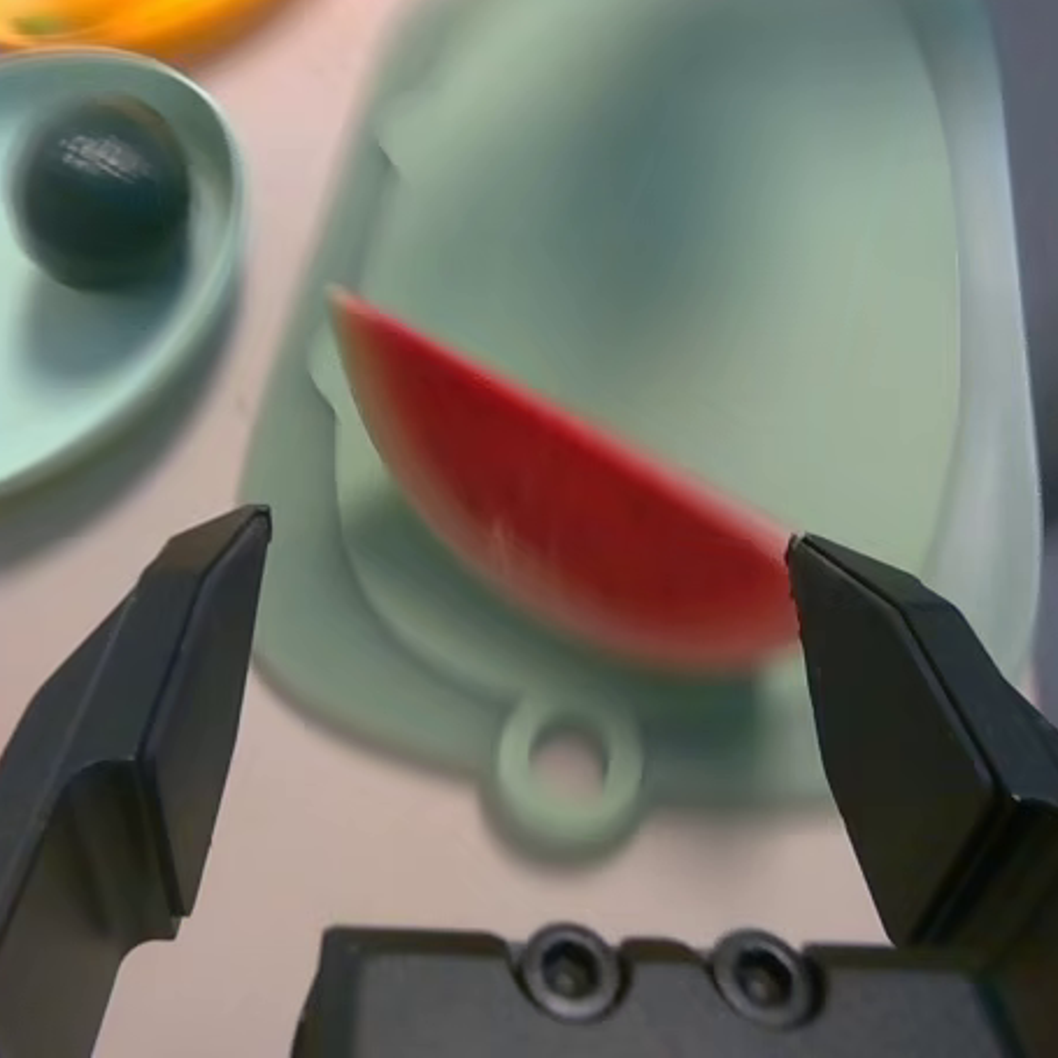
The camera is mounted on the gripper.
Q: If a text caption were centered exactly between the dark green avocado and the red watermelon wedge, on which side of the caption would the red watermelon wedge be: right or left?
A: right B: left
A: A: right
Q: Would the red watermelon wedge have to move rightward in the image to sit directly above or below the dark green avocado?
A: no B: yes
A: A: no
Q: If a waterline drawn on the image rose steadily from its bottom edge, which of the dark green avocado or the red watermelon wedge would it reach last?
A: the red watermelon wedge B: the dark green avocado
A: B: the dark green avocado
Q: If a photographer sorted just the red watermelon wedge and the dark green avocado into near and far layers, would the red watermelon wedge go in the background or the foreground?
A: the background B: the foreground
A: B: the foreground
